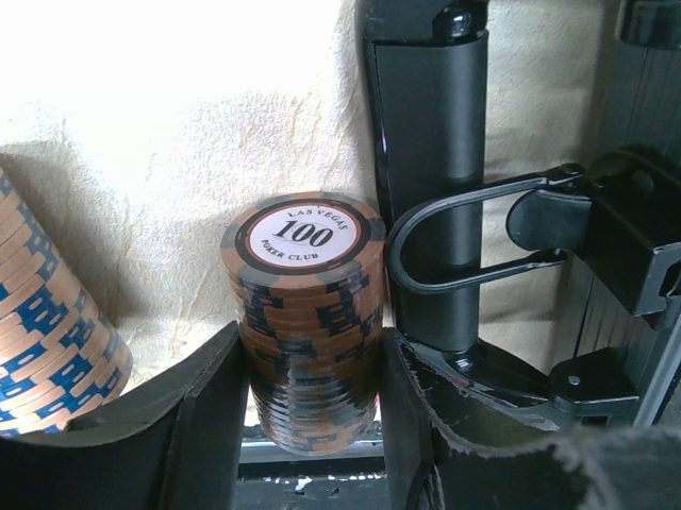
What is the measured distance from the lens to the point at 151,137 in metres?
0.113

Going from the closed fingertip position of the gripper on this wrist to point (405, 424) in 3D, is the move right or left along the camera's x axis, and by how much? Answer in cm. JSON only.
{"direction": "right", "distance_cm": 2.1}

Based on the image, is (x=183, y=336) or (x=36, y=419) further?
(x=183, y=336)

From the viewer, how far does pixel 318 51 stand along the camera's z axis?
0.105m

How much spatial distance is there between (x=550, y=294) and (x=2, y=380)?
163 millimetres

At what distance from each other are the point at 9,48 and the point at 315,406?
0.110m

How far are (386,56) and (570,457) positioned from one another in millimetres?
80

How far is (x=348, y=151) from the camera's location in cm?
12.1

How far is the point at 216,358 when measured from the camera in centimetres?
10.8

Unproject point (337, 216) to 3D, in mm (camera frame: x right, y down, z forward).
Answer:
(-1, -10, 116)

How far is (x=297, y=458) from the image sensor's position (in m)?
0.219

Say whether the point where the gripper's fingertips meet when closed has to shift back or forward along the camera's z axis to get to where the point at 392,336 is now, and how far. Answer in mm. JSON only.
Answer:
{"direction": "back", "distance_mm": 23}

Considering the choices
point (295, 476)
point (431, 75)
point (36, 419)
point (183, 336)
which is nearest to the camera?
point (431, 75)

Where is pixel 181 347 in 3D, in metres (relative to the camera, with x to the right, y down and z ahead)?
(-0.055, 0.032, 0.158)

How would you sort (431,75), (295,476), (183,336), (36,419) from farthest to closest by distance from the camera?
(295,476)
(183,336)
(36,419)
(431,75)

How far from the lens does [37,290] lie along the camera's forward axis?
0.345 feet

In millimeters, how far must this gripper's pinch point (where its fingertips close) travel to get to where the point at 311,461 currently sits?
106

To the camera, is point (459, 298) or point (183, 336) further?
point (183, 336)

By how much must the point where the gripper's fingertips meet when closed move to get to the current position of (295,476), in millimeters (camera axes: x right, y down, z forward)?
(-14, 80, 68)

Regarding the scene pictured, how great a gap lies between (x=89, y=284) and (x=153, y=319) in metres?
0.022

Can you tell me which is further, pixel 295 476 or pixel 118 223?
pixel 295 476

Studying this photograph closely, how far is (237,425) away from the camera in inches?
4.91

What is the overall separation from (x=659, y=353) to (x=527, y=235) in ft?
0.131

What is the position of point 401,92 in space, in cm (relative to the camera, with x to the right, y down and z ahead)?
(1.3, -3.4, 9.6)

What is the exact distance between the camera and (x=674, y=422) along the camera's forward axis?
4.75 inches

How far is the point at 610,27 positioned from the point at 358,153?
67 mm

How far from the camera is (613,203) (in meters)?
0.096
